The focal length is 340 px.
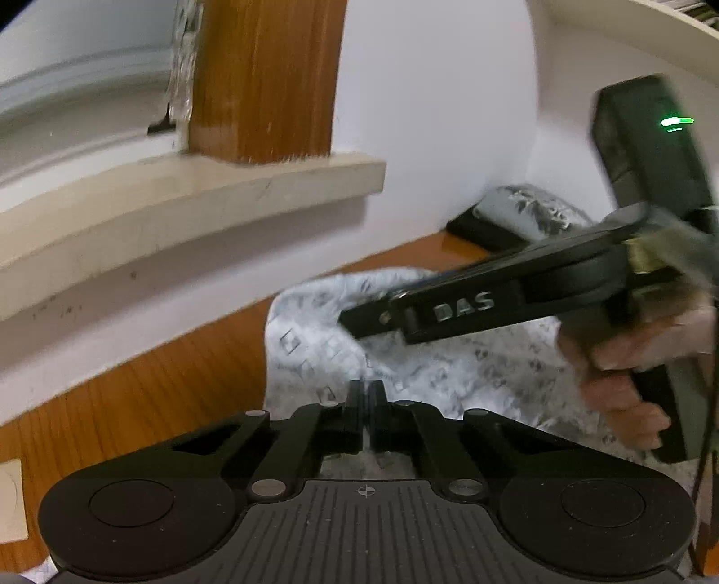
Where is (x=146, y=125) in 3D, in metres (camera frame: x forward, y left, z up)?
(0.205, 0.184, 0.152)

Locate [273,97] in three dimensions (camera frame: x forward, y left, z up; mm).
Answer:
(180, 60, 136)

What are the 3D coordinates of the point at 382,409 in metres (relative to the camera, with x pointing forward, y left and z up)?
(0.105, -0.005, -0.033)

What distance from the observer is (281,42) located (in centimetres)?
15.9

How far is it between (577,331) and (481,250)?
311mm

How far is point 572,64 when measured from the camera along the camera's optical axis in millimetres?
458

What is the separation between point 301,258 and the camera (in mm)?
288

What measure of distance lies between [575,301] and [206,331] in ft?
0.770

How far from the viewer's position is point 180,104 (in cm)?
18.0

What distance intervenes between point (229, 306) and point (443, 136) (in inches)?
11.94

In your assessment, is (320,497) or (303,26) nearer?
(320,497)

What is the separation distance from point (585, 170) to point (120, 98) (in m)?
0.761

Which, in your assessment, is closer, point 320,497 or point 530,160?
point 320,497

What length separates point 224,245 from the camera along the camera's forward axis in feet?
0.735

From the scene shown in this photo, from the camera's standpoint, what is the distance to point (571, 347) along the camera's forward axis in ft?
0.443

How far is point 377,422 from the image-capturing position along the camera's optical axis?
99 mm

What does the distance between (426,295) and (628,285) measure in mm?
76

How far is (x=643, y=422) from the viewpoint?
0.360 ft

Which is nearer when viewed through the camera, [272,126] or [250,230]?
[272,126]

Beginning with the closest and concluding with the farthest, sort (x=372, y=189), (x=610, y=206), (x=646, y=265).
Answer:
(x=646, y=265) → (x=372, y=189) → (x=610, y=206)

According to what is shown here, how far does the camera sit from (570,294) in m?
0.094

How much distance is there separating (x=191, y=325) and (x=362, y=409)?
182mm

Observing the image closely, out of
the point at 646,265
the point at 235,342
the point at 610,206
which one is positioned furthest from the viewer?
the point at 610,206
